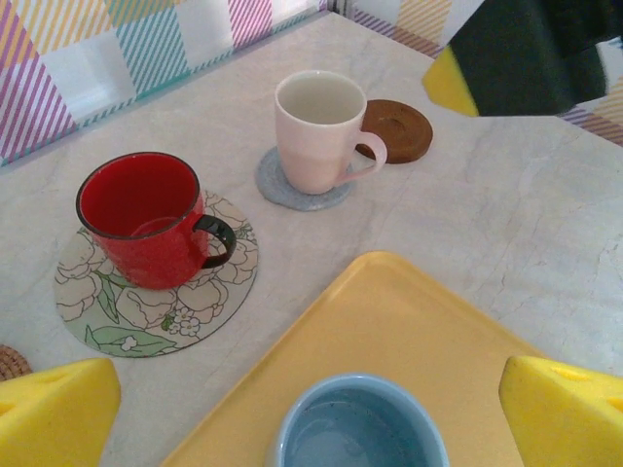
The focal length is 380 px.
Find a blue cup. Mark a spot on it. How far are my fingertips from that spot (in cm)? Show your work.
Where the fingertips would meet: at (309, 379), depth ≈ 9.3 cm
Blue cup: at (354, 423), depth ≈ 27.2 cm
Ahead = object depth - fingertip depth = 27.2 - 9.3 = 17.9 cm
Right of the fingertips ≈ 3.4 cm
Down from the fingertips ≈ 10.0 cm
Straight-line distance = sqrt(ahead^2 + right^2 + down^2) = sqrt(17.9^2 + 3.4^2 + 10.0^2) = 20.8 cm
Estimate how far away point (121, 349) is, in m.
0.302
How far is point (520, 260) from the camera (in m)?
0.379
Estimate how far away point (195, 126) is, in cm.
46.7
